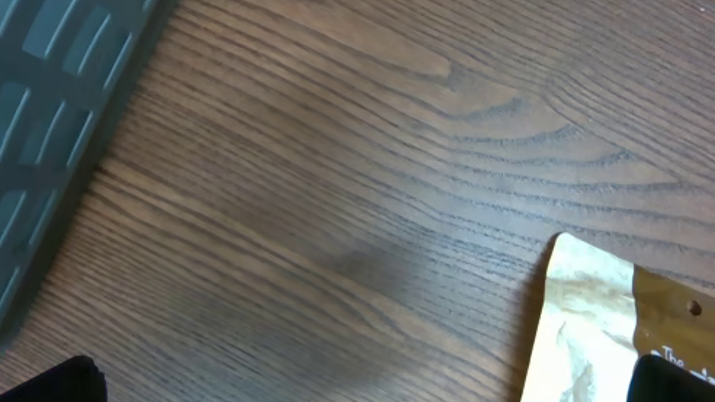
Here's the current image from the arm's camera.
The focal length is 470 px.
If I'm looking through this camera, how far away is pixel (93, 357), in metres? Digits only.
0.237
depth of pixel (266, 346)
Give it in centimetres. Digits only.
23.7
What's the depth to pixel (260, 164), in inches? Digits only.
9.5
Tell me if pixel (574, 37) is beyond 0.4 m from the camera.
no
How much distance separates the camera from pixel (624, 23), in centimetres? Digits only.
24.4
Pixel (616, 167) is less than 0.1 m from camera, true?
no
